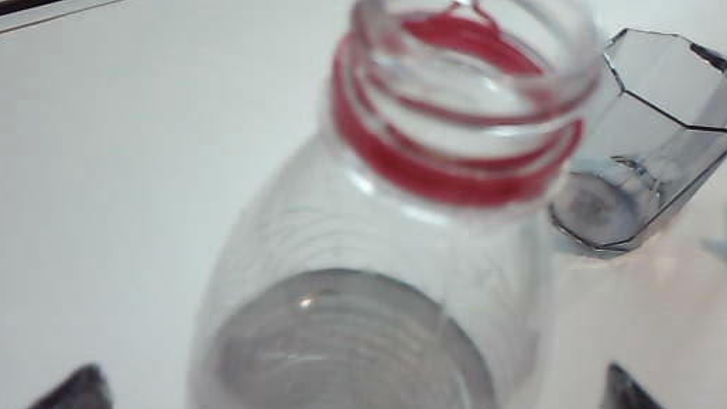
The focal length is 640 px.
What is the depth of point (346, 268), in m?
0.309
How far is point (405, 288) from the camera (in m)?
0.309
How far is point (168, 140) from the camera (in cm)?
34.6
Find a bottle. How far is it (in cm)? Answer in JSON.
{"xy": [370, 337], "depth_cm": 28.3}
